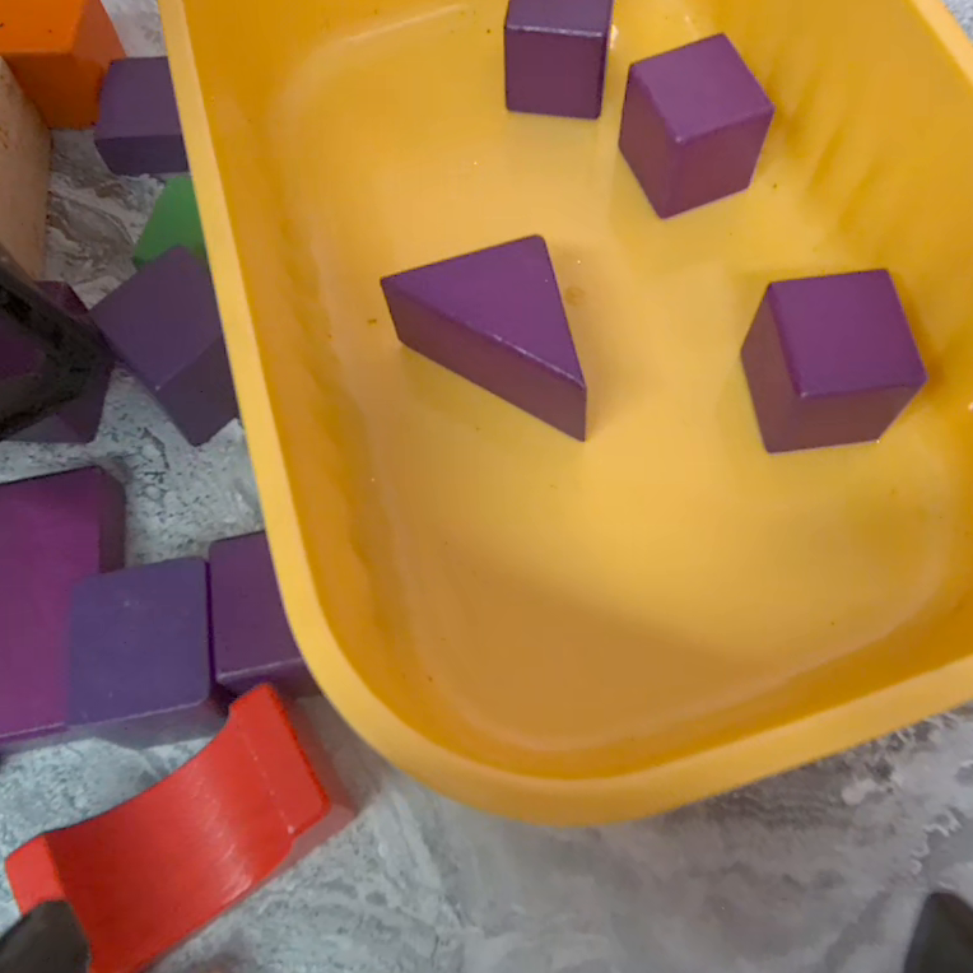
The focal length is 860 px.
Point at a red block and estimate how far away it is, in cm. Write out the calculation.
Position in the image: (163, 864)
Opposite edges: (144, 791), (225, 911)
Apparent size = √((225 − 144)² + (911 − 791)²) = 145 px
True size ≈ 2.9 cm
Depth = focal length × true size / apparent size = 860 × 2.9 / 145 = 17.2 cm
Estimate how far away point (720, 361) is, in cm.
22.7
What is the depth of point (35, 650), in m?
0.194
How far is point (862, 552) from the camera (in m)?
0.204
